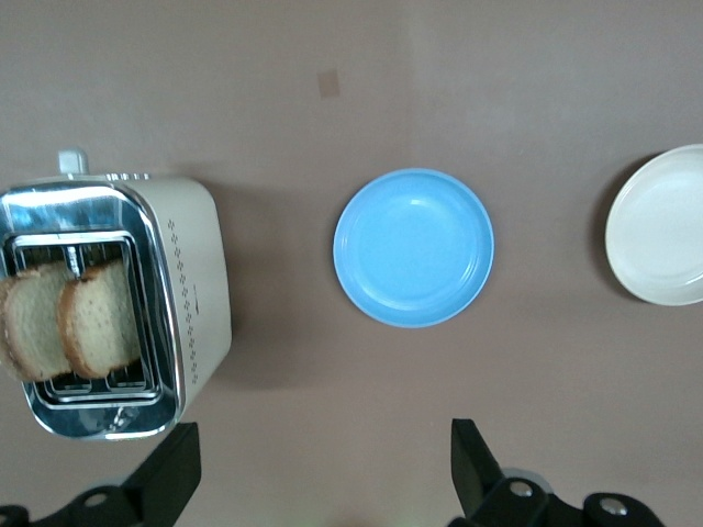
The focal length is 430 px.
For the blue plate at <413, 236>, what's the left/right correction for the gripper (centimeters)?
Right 8.4 centimeters
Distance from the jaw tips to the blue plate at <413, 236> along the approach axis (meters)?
0.385 meters
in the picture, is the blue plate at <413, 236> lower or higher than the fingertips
Higher
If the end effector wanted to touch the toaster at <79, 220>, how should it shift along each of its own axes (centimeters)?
Left 22.6 centimeters, up 8.6 centimeters, forward 20.6 centimeters
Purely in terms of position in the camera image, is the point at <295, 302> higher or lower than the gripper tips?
Higher
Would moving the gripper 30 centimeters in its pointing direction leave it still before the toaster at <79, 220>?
No
